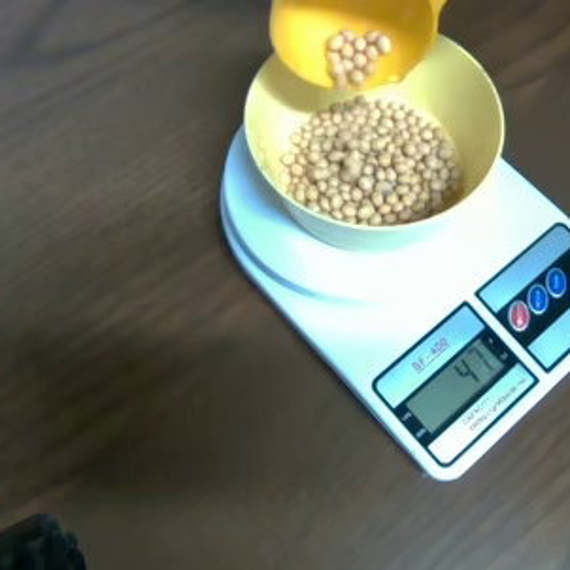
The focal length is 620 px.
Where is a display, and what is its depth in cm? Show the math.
Position in the image: (448, 393)
Opposite edges: (419, 418), (491, 354)
Apparent size = √((491 − 419)² + (418 − 354)²) = 96 px
True size ≈ 4.9 cm
Distance from the camera = focal length × true size / apparent size = 620 × 4.9 / 96 = 31.6 cm
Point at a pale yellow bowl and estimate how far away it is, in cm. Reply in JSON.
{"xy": [448, 87], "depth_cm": 30.8}
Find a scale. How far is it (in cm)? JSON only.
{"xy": [452, 323], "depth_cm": 31.1}
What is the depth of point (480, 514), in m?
0.298
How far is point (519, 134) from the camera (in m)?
0.380
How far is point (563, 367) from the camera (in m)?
0.311
